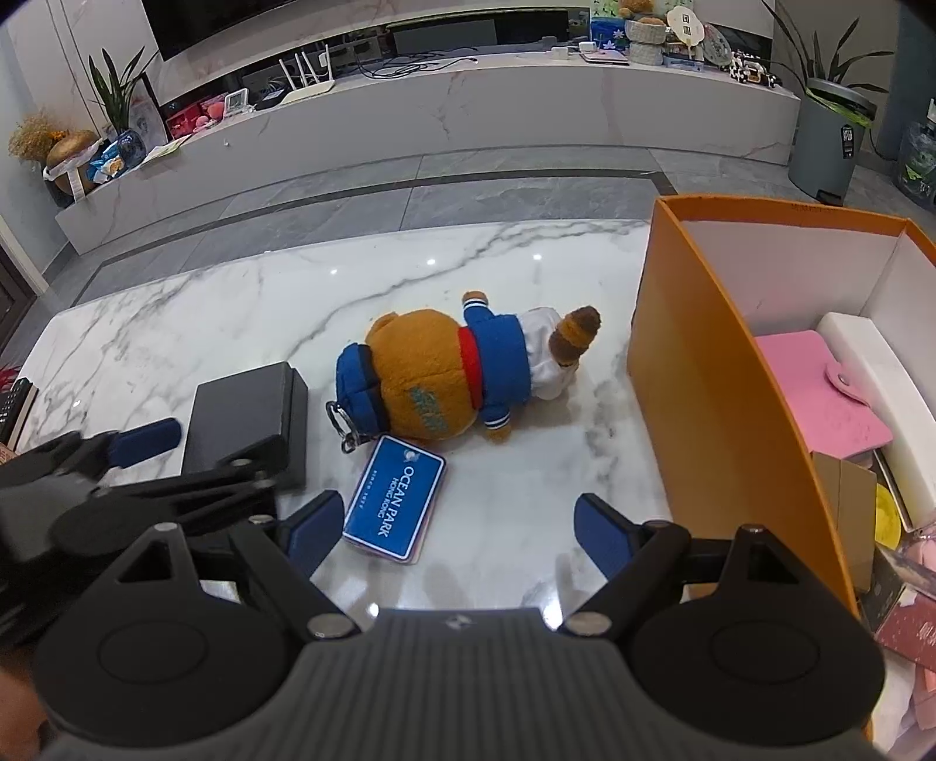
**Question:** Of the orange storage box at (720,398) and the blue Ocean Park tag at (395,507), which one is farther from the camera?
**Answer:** The blue Ocean Park tag.

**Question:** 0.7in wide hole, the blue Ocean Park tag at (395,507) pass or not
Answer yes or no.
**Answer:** No.

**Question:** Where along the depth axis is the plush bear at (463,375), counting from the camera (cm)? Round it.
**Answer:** 21cm.

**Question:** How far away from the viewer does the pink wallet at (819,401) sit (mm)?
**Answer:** 184mm.

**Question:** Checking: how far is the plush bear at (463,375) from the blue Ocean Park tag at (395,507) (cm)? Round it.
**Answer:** 7cm.

